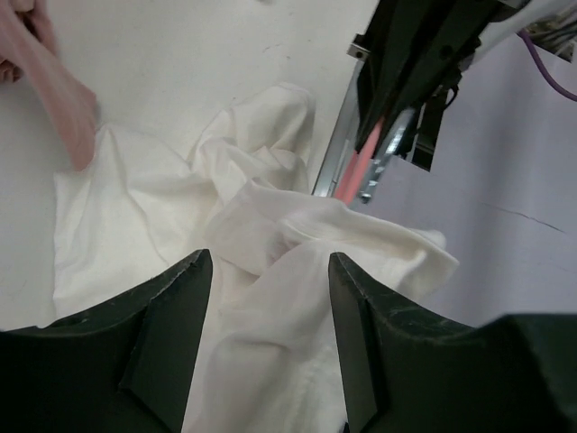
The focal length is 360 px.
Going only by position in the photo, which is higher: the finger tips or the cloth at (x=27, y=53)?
The cloth at (x=27, y=53)
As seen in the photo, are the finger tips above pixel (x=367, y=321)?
Yes
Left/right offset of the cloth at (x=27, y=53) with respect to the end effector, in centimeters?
20.4 centimeters to the left
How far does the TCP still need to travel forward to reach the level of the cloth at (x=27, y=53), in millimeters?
Roughly 203 millimeters
